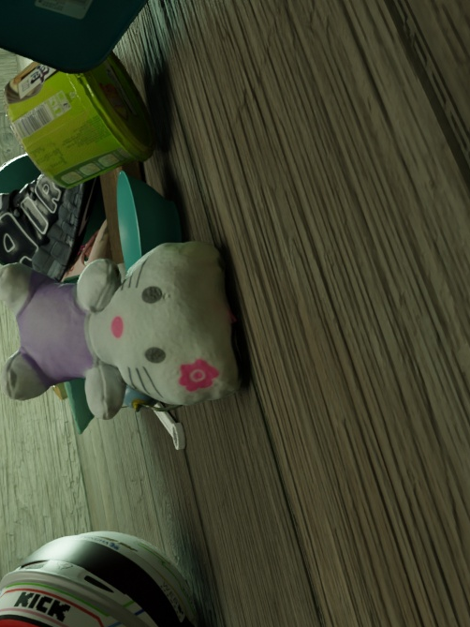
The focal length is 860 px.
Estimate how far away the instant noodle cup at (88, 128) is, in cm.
83.2
